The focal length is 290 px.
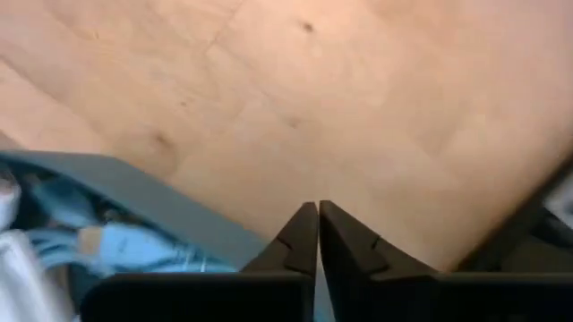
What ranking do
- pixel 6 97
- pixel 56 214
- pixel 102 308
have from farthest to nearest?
pixel 6 97 → pixel 56 214 → pixel 102 308

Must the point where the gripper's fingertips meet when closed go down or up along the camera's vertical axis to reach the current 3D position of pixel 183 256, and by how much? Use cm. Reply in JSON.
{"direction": "down", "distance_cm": 4.0}

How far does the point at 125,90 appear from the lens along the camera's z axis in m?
0.205

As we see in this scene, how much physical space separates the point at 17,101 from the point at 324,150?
0.225 meters

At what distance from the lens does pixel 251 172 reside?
212 mm

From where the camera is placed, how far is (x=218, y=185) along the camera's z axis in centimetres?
21.4

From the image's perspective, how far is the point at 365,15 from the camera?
19.6 cm

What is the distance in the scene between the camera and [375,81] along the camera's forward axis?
202 mm

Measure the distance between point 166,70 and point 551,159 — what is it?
284 mm

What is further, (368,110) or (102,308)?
(368,110)

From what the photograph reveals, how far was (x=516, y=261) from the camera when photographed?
185 mm

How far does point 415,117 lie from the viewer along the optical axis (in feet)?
0.673

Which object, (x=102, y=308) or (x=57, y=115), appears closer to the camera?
(x=102, y=308)

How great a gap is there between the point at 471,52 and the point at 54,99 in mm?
298

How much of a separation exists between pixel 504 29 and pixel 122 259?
29.4 cm

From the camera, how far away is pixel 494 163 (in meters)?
0.209

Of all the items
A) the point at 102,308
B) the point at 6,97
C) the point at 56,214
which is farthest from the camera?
the point at 6,97

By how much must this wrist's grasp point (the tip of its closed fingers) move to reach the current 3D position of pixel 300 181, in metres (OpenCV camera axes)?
(-0.001, -0.005, 0.103)

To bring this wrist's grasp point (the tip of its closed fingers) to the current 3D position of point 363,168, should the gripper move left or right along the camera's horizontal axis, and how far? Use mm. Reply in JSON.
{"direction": "right", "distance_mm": 45}

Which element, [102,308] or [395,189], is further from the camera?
[395,189]

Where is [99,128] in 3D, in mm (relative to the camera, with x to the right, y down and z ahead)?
(-137, -25, 209)

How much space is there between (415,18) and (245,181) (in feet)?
0.539

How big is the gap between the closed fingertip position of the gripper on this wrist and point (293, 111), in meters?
0.111

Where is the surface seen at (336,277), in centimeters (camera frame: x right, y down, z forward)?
(1.3, 3.1, 7.9)

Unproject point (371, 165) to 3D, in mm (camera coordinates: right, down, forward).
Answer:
(61, 1, 210)

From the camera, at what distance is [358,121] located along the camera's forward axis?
0.206 meters

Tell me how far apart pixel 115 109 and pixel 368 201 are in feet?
0.644
